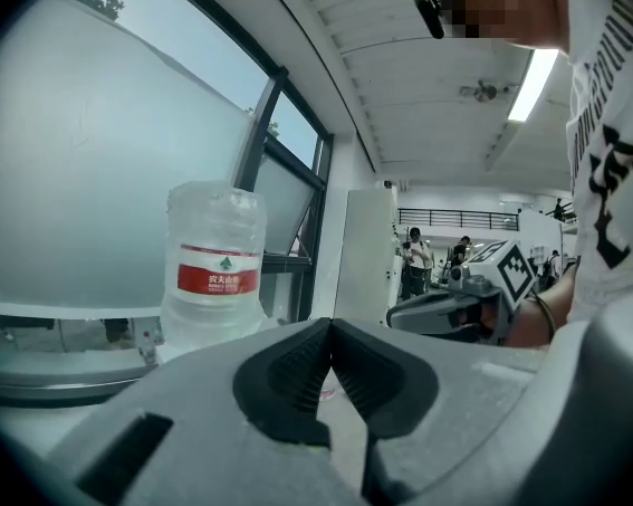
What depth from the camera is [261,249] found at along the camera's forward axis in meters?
0.469

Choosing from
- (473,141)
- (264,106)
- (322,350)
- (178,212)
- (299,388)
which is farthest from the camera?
(473,141)

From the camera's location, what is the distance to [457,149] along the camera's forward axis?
1691 millimetres

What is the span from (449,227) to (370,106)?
216.03 inches

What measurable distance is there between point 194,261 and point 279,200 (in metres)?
1.119

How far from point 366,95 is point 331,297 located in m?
2.144

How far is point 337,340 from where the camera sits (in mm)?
95

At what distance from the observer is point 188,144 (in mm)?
642

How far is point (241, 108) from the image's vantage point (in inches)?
32.30

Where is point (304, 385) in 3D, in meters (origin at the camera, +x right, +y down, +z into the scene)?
(-0.007, 0.068, 0.075)

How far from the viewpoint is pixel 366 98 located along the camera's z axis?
4.431 feet

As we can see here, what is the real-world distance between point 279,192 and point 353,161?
93.0cm

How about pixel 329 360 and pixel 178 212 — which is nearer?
pixel 329 360

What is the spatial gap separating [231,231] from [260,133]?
2.972ft

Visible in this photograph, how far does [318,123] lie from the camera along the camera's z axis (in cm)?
153.8

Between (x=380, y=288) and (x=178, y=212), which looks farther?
(x=380, y=288)

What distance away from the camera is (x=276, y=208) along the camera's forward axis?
4.419ft

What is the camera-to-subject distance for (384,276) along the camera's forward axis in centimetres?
138.1

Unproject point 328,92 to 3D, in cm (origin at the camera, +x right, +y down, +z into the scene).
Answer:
(8.8, -145.6, 114.7)

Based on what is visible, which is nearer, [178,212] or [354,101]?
[178,212]

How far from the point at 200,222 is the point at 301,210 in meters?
1.383

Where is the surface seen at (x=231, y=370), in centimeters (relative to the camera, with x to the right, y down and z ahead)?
(-3.1, 4.3, 5.3)

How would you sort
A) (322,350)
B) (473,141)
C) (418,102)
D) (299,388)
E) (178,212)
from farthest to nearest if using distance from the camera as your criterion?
1. (473,141)
2. (418,102)
3. (178,212)
4. (322,350)
5. (299,388)
